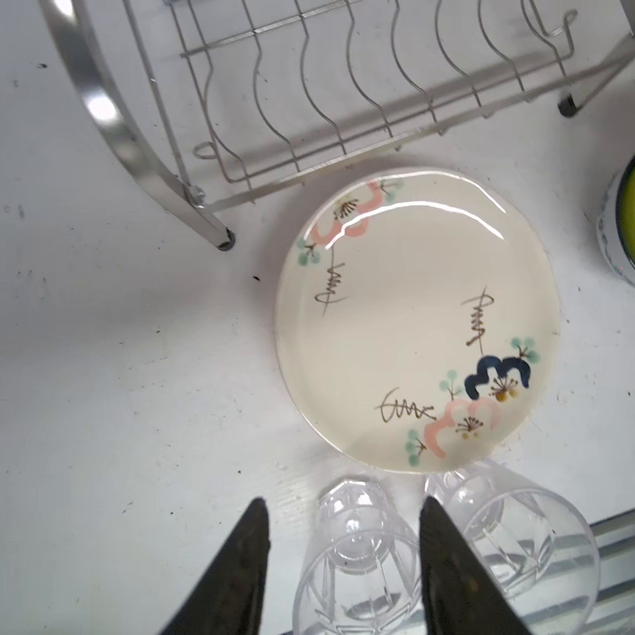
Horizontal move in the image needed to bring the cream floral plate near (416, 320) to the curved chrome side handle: left.
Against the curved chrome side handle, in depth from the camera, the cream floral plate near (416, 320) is farther.
